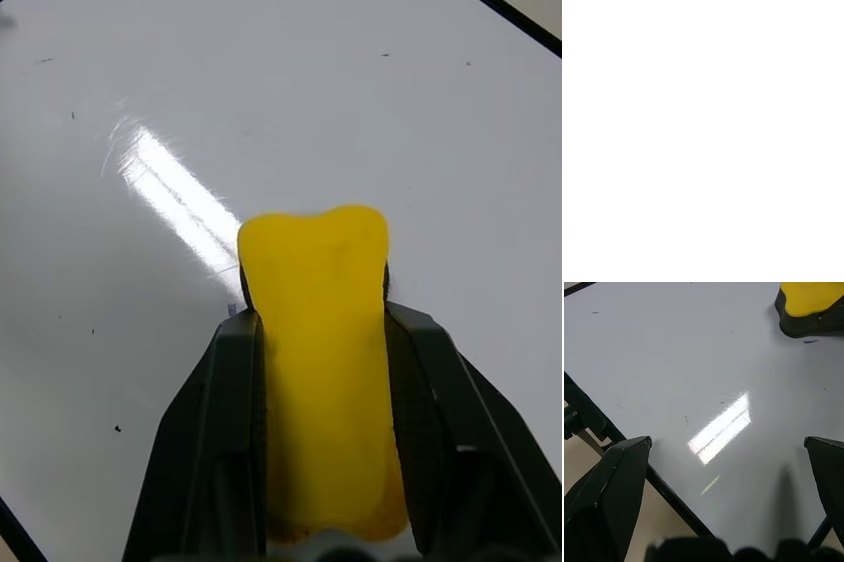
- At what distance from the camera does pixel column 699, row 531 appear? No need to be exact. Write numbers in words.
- Ten centimetres
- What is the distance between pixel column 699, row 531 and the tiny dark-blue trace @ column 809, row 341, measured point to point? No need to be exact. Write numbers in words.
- Thirteen centimetres
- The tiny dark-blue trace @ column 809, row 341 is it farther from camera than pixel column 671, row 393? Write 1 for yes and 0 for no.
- 1
